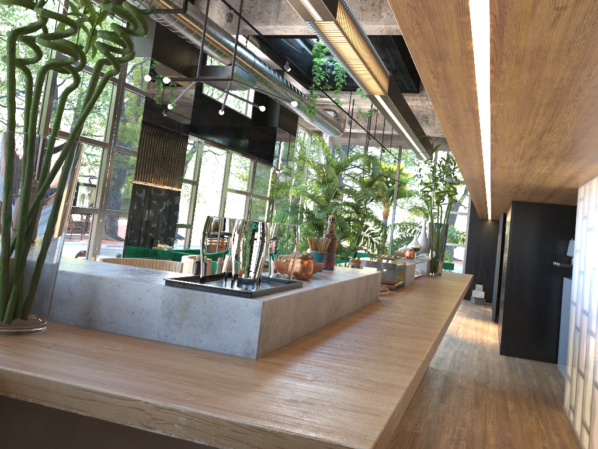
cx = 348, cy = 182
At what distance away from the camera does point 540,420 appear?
4331 mm

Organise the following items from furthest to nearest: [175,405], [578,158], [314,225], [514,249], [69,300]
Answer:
[314,225] → [514,249] → [578,158] → [69,300] → [175,405]

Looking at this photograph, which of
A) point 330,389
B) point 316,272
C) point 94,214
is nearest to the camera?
point 330,389

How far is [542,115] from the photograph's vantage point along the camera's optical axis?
2.39m

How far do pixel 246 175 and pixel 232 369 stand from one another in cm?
908

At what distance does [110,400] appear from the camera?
39.7 inches

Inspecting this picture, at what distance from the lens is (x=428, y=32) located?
157cm

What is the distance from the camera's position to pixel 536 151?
3.29m

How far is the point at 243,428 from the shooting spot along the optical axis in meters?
0.93

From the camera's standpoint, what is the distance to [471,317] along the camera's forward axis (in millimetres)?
9922

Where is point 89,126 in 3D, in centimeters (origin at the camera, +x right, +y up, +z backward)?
(-308, 67, -616)

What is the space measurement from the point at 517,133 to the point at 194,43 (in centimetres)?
485

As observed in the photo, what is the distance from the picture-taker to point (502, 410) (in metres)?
4.49

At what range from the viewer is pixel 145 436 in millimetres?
1419

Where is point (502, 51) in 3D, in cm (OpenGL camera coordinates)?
(49, 42, -165)

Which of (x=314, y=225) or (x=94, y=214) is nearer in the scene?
(x=94, y=214)

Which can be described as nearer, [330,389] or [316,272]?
[330,389]

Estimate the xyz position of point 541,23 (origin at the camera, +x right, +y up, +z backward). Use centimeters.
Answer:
(53, 44, -142)

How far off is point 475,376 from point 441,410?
1.33m

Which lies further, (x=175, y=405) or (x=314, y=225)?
(x=314, y=225)

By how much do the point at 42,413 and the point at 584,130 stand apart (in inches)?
99.2

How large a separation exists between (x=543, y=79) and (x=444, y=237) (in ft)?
11.0

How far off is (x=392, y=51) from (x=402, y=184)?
6598 millimetres
